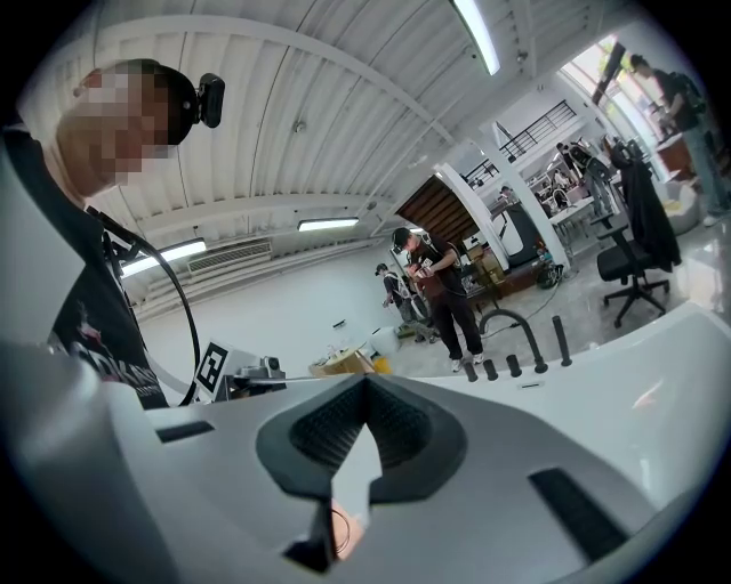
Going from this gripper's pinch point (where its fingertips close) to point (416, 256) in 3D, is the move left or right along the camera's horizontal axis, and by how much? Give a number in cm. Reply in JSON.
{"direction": "right", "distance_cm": 48.5}

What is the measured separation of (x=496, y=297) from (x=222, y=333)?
4.407 meters

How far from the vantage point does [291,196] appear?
194.1 centimetres

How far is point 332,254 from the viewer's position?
3729mm

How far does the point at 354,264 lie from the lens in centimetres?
407.5

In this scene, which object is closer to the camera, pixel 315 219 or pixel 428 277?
pixel 428 277

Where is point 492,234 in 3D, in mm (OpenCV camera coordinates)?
(2229, -916, 2546)

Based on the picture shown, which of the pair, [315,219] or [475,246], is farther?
[475,246]

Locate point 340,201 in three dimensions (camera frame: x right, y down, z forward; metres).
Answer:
(-0.383, -1.295, 2.432)

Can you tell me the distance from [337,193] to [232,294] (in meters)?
2.371

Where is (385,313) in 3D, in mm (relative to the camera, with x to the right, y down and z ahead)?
(454, 632, 3975)

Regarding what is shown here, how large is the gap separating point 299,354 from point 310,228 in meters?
2.027

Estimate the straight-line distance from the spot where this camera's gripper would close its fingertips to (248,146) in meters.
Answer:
1.944

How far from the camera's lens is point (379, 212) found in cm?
359.6

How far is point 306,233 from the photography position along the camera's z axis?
9.628ft

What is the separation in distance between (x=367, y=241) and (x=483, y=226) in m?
2.566

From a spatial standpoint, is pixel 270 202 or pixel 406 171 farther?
pixel 406 171

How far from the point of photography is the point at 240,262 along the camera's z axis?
2167 mm

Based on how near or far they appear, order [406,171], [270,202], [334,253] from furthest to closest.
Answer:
[334,253], [406,171], [270,202]

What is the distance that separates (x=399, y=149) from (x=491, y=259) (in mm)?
2306

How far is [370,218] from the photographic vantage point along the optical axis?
3602 millimetres

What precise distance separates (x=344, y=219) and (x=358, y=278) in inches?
63.66

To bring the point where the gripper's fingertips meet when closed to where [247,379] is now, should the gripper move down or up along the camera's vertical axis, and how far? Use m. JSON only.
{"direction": "down", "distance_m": 0.049}

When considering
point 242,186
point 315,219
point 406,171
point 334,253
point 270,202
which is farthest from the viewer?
point 334,253

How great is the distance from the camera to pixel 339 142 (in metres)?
1.578

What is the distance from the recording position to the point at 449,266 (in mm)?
1499

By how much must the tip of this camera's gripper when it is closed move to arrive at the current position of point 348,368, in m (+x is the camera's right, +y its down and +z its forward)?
(-0.214, 1.009, 1.953)
